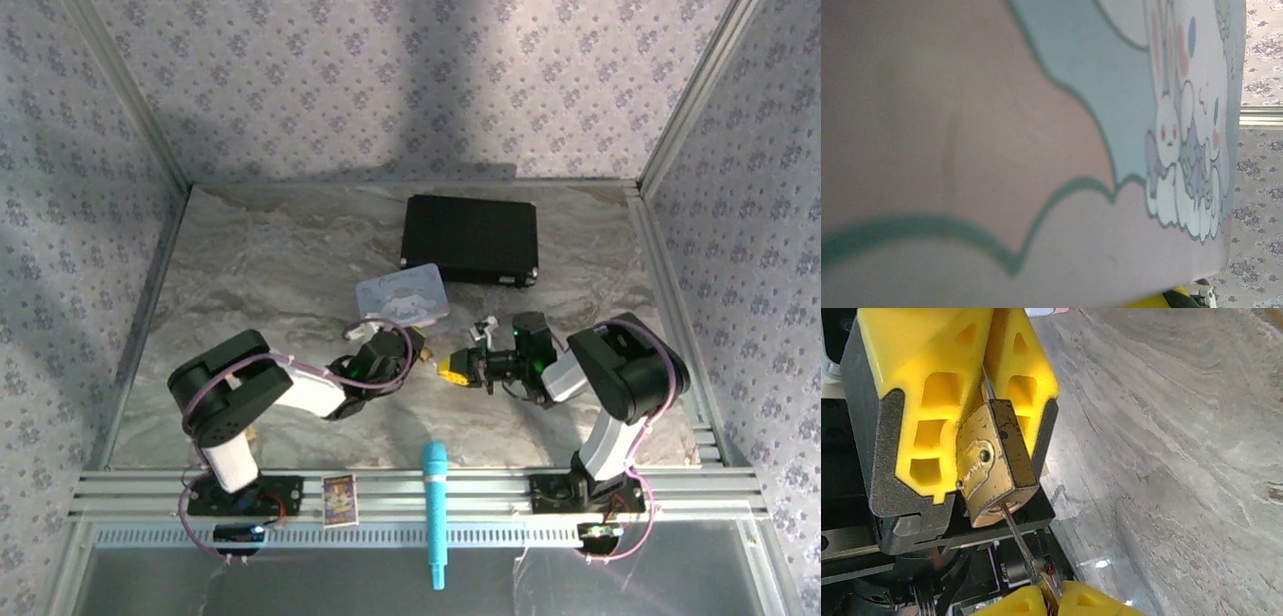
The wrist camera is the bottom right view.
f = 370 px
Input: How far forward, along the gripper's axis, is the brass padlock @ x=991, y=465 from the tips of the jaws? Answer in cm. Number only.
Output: 1.7
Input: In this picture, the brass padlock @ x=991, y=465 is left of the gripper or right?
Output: left
